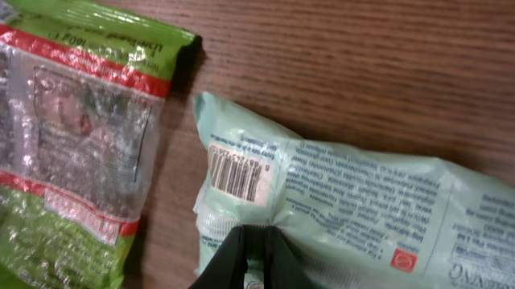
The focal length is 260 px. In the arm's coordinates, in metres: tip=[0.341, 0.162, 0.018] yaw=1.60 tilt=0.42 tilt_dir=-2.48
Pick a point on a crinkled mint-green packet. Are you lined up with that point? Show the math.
Crinkled mint-green packet: at (396, 221)
Where the gripper would land: (254, 239)
Error right in the picture ≈ 0.045 m
Error up in the picture ≈ 0.013 m
Picture right, in the arm's axes = (cos(yaw), sin(yaw)) = (cos(1.60), sin(1.60)) = (-0.029, 1.000)
Picture up, in the arm's axes = (-sin(yaw), cos(yaw)) = (-1.000, -0.029)
Move = error right * picture right + error up * picture up = 0.045 * (-0.029, 1.000) + 0.013 * (-1.000, -0.029) = (-0.014, 0.045) m
Goal = tip + move = (0.341, 0.162) + (-0.014, 0.045) = (0.327, 0.207) m
Length of the move = sqrt((-0.014)^2 + 0.045^2) = 0.047 m
Lined up (within 0.02 m)? 0.047 >= 0.02, so no
